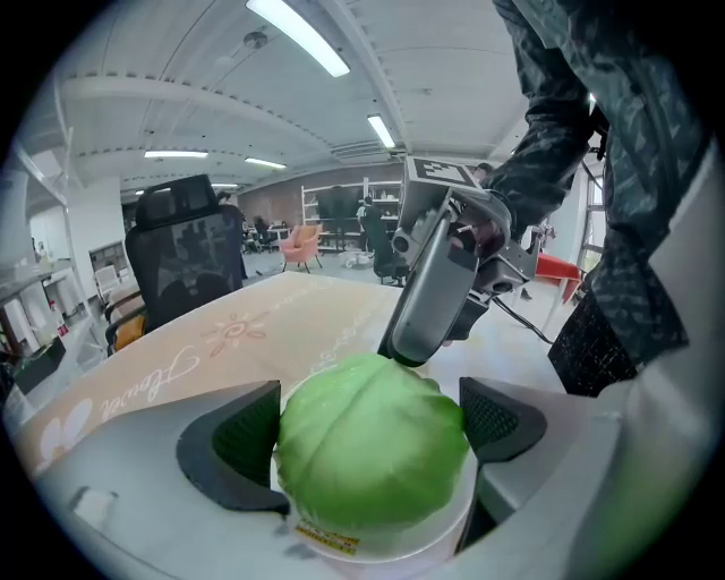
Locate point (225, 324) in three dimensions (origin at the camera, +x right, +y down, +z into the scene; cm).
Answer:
(-22.4, 5.4, 22.8)

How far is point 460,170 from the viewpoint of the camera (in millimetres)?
129

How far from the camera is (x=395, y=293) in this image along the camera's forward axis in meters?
0.355

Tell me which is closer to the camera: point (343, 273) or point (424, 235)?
point (424, 235)

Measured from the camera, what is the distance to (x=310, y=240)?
299.0cm

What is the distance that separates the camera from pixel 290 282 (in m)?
0.410

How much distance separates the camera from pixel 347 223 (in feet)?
13.883

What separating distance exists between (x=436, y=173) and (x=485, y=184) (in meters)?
0.060

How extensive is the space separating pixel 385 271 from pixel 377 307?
174.4 centimetres

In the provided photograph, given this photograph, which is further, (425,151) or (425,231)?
(425,151)

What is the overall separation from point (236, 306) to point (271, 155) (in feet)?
16.958

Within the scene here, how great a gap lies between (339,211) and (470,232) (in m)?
4.607

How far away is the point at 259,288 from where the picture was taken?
37.1 cm

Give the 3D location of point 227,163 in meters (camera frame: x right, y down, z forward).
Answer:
(-3.709, -3.434, 3.195)

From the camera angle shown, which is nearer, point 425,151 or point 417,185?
point 417,185

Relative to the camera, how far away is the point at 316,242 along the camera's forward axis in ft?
10.346

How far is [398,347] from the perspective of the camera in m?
0.083

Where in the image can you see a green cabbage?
(370, 441)

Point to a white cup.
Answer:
(373,542)
